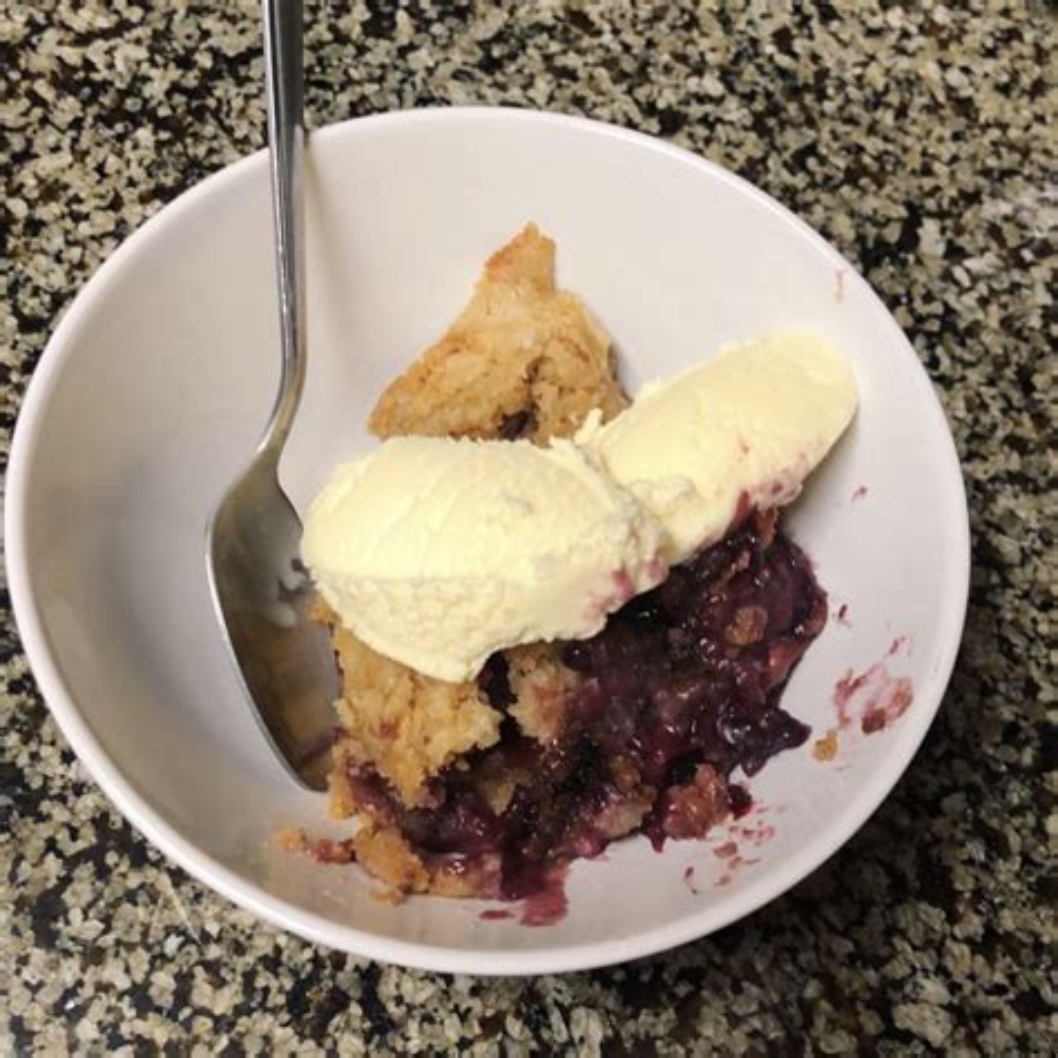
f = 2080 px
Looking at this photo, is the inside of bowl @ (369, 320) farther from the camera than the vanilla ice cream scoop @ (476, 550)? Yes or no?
Yes
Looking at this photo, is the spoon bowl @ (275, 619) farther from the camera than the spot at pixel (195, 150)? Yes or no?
No
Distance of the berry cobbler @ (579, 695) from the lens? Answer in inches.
12.6in
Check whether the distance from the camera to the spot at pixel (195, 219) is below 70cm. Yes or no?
Yes
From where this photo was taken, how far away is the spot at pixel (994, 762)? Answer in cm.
36.0cm
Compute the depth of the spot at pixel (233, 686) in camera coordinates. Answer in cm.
34.0cm
